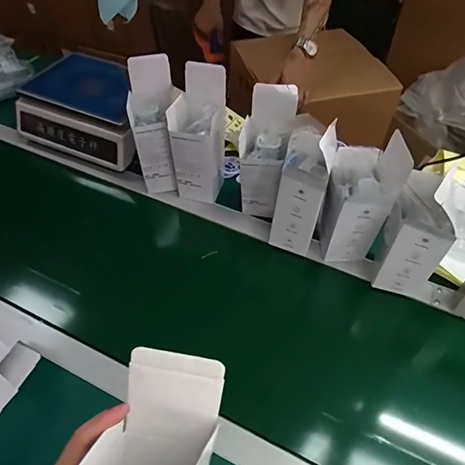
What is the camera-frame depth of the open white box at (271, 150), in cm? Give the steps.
Edge pixels: (277, 84), (246, 214)
Physical size across the view: about 22.7 cm
Size in pixels = sqrt((277 - 246)^2 + (214 - 84)^2) = 134 px
Focal length: about 410 px
Distance = focal length * physical size / size in pixels = 410 * 22.7 / 134 = 69.5 cm
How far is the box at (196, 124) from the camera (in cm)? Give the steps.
Edge pixels: (195, 62), (195, 201)
Physical size across the view: about 25.1 cm
Size in pixels = 201 - 62 = 139 px
Distance = focal length * physical size / size in pixels = 410 * 25.1 / 139 = 74.0 cm
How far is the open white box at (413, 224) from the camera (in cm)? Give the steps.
Edge pixels: (443, 177), (386, 291)
Physical size across the view: about 18.8 cm
Size in pixels = sqrt((443 - 386)^2 + (291 - 177)^2) = 127 px
Distance = focal length * physical size / size in pixels = 410 * 18.8 / 127 = 60.7 cm
